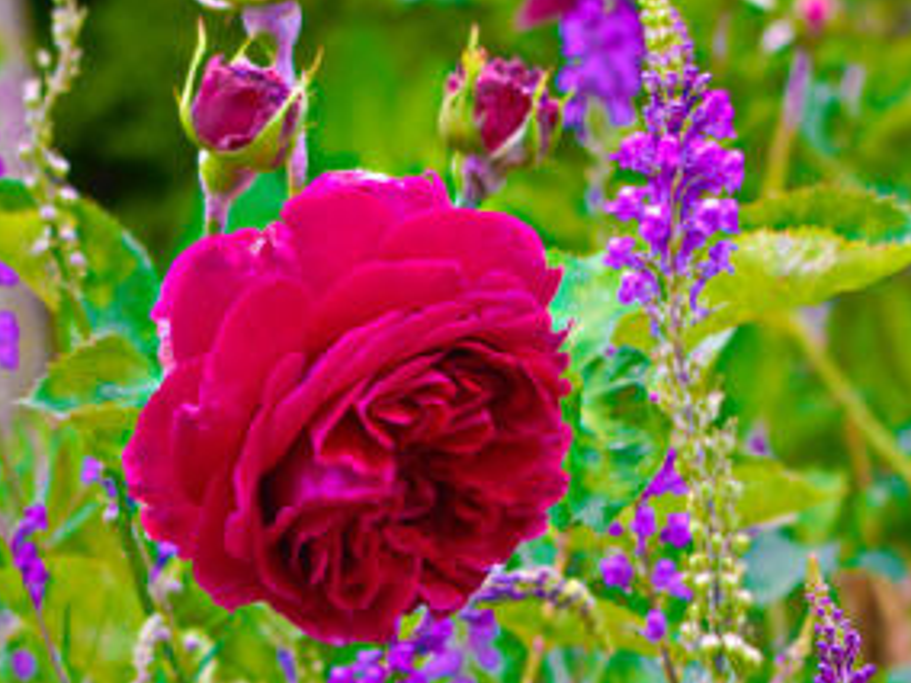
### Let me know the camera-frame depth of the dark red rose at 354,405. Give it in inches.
23.6 inches

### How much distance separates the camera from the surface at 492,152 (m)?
0.682 metres

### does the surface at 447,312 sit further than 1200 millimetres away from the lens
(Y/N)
N

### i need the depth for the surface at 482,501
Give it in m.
0.617 metres

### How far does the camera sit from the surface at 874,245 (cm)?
67.2 centimetres

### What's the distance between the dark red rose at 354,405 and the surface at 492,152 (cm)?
10.5 centimetres

